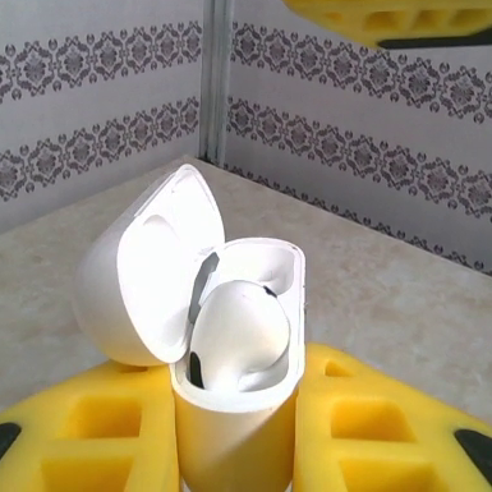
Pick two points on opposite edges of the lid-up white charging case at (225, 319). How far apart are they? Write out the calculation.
Actual span ≈ 3.7 cm
Opposite edges: (109, 229), (300, 378)
Apparent span = sqrt((300 - 109)^2 + (378 - 229)^2) = 242 px
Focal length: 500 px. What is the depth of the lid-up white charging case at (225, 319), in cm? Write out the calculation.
Depth = focal length * actual span / apparent span = 500 * 3.7 / 242 = 7.6 cm
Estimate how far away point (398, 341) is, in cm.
53.4
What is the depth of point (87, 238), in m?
0.67
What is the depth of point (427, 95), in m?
0.70
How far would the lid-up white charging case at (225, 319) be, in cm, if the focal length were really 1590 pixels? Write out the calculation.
Depth = focal length * actual span / apparent span = 1590 * 3.7 / 242 = 24.3 cm
